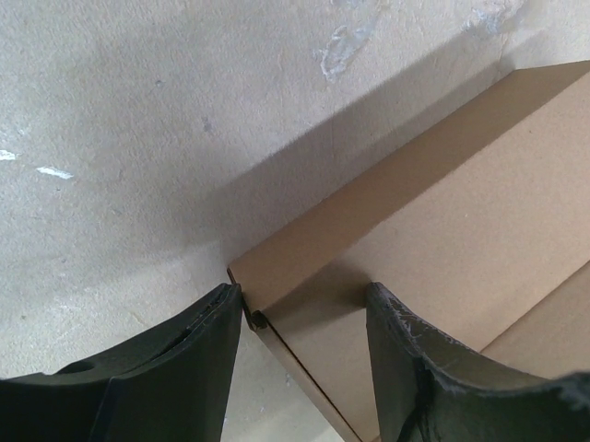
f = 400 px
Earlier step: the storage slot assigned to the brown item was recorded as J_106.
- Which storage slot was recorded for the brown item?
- The recorded storage slot was J_106.
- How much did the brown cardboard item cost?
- Can't tell from the photo
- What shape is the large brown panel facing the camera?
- Flat and rectangular
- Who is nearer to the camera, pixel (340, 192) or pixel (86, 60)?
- Pixel (86, 60)
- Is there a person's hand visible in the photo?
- No, there is no person's hand in view.
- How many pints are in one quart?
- Two pints
